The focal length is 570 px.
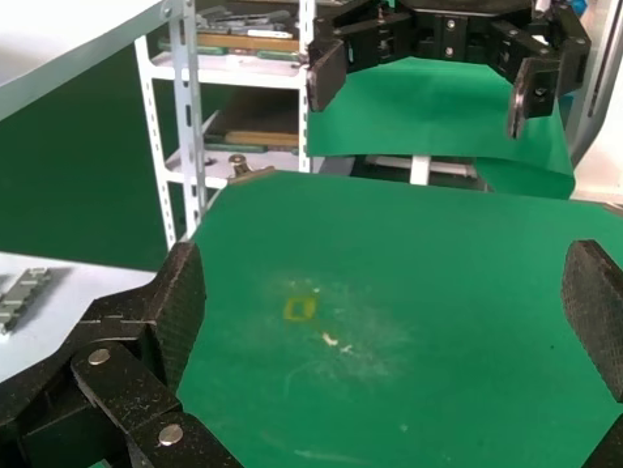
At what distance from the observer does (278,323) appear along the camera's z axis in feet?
2.107

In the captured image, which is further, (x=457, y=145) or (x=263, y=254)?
(x=457, y=145)

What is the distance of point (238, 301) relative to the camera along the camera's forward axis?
2.194 feet

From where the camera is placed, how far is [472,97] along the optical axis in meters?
1.564

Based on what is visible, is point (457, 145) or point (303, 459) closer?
point (303, 459)

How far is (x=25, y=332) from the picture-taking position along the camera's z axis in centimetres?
80.4

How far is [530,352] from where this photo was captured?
61.7cm

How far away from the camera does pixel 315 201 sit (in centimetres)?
84.5

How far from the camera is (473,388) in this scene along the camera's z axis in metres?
0.574

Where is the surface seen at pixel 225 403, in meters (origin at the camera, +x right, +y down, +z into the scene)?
(-0.082, 0.163, 0.555)

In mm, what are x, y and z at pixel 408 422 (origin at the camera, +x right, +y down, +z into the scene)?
(93, 180, 541)

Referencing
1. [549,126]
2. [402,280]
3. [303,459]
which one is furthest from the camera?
[549,126]

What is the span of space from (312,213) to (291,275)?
13.7 centimetres

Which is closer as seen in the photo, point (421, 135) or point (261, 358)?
point (261, 358)

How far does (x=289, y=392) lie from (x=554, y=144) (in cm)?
126.3

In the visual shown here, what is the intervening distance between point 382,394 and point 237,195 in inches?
15.74

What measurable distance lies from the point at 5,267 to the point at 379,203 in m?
0.598

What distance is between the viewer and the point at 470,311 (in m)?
0.666

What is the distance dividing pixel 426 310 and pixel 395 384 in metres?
0.120

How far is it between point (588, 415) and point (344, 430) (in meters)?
0.245

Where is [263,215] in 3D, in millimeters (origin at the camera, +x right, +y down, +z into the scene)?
(-68, -27, 816)

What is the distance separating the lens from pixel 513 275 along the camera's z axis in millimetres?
724

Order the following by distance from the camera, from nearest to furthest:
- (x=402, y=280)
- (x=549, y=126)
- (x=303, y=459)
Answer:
(x=303, y=459), (x=402, y=280), (x=549, y=126)
